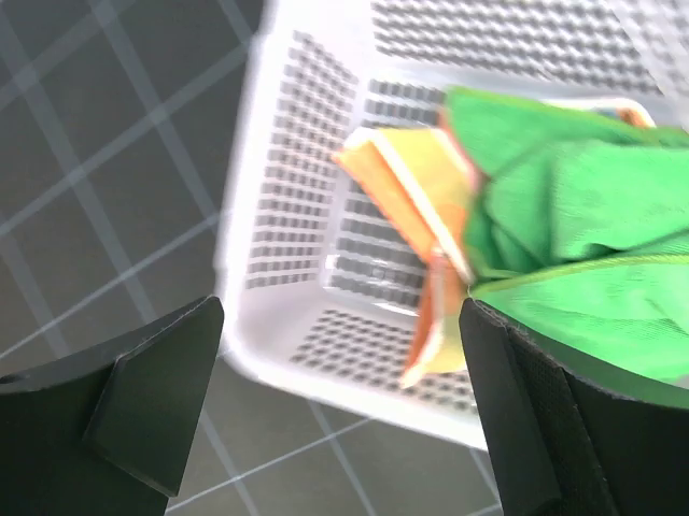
which farther the spot at (644, 233) vs the spot at (388, 178) ... the spot at (388, 178)
further back: the spot at (542, 57) or the spot at (615, 331) ... the spot at (542, 57)
the spot at (158, 348) camera depth ... 100mm
the spot at (644, 233) to the spot at (542, 57) dist ... 136mm
far object the spot at (367, 332) vs the spot at (369, 484) ... the spot at (369, 484)
3D dist the spot at (388, 178) to the spot at (615, 331) ... 170mm
